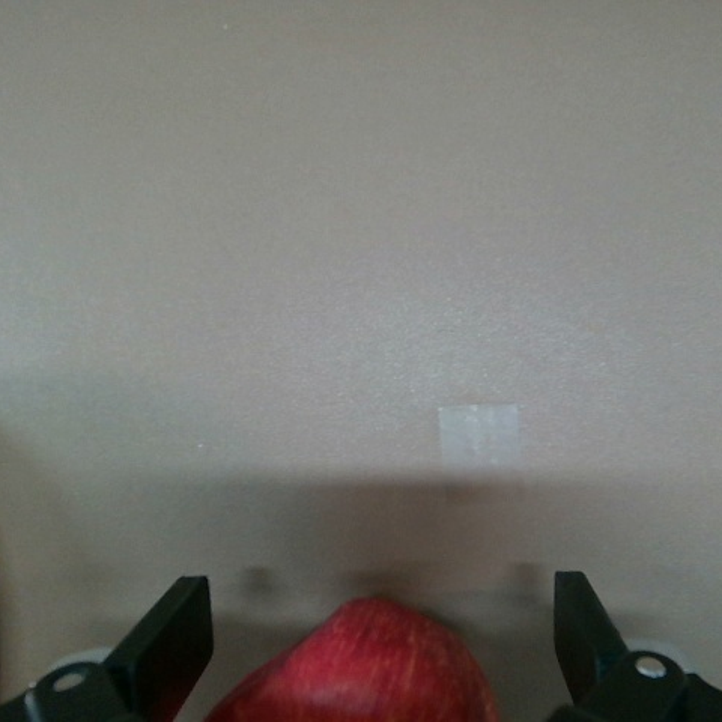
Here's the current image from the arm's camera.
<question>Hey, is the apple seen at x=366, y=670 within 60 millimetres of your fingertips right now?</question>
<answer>yes</answer>
